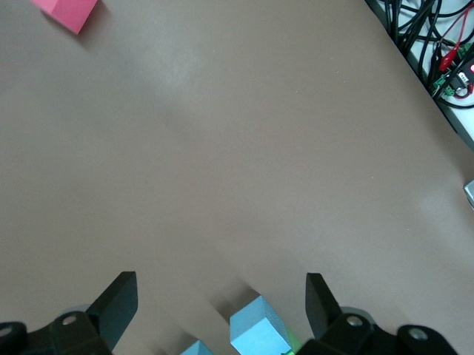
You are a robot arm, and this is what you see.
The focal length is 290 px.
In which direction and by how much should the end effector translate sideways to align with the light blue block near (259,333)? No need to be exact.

right: 0.04 m

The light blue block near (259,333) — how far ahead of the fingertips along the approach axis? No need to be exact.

0.20 m

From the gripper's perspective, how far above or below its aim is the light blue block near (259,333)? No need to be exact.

down: 0.16 m

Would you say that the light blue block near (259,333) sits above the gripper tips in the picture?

no

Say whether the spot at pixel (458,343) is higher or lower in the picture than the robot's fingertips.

lower

